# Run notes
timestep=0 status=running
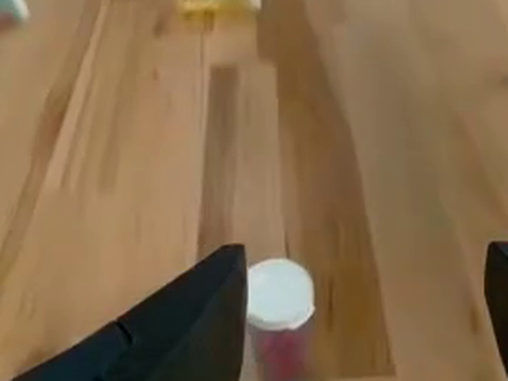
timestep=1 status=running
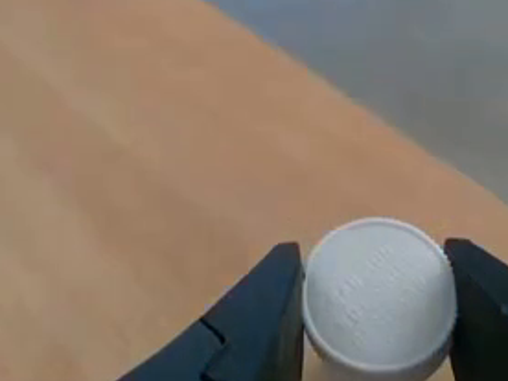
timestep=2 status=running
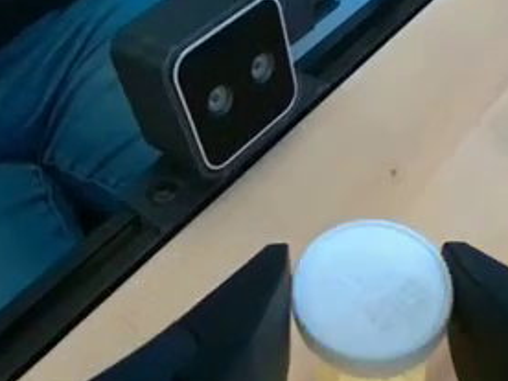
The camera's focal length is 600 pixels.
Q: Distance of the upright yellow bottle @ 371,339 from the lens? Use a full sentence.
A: The upright yellow bottle @ 371,339 appears at a camera distance of 92 millimetres.
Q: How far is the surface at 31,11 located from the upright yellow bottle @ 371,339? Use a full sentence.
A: The direct distance between the surface at 31,11 and the upright yellow bottle @ 371,339 works out to 417 millimetres.
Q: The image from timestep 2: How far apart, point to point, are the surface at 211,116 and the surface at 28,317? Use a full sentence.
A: Between the surface at 211,116 and the surface at 28,317, the distance is 75 millimetres.
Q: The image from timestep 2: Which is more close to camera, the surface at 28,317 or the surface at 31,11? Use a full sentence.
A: Depth-wise, of the surface at 28,317 and the surface at 31,11, the nearer is the surface at 28,317.
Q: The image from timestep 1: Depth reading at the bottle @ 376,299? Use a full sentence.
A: The camera sees the bottle @ 376,299 at a depth of 97 millimetres.
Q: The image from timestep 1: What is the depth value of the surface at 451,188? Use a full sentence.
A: The estimated depth of the surface at 451,188 from the camera is 177 millimetres.
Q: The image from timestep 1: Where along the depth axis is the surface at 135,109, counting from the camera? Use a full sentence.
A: From the look of it, the surface at 135,109 is 198 millimetres from the camera.
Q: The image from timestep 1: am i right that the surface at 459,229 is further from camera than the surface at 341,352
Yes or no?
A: yes
